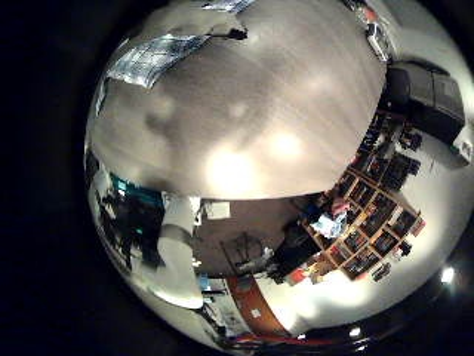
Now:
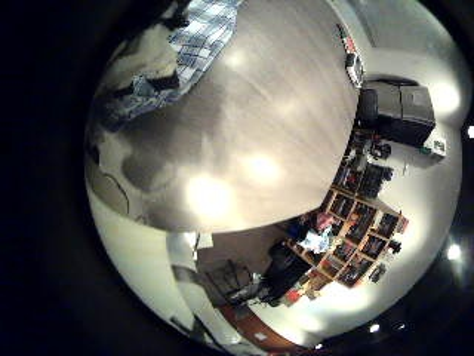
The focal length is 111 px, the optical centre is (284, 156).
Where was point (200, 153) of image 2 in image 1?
[194, 124]
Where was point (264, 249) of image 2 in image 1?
[279, 226]
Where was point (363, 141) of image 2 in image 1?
[393, 127]
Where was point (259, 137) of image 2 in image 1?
[252, 107]
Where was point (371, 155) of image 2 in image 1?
[400, 143]
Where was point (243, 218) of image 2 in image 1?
[239, 189]
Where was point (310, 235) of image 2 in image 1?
[323, 218]
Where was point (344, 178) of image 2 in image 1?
[368, 165]
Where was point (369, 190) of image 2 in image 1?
[393, 182]
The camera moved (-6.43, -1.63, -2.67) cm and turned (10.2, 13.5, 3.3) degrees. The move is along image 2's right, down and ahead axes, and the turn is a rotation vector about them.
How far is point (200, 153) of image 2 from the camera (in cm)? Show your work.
Same point in image 1: (194, 124)
Lens distortion: too large to triangulate
Depth by eye: about 15.3 cm
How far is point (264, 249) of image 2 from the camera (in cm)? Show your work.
Same point in image 1: (279, 226)
Lens distortion: too large to triangulate
Depth by eye: about 152.7 cm
